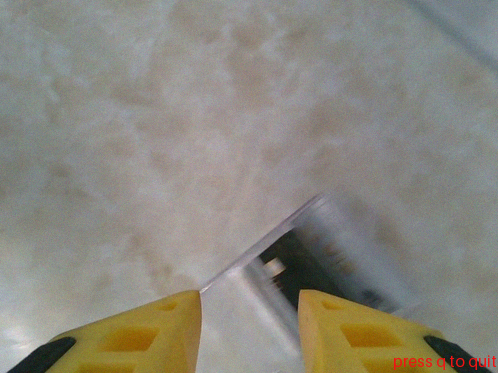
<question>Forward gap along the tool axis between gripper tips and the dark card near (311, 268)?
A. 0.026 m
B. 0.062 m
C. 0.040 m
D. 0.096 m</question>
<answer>D. 0.096 m</answer>
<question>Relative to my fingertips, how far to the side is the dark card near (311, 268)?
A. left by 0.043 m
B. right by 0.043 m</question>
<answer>B. right by 0.043 m</answer>
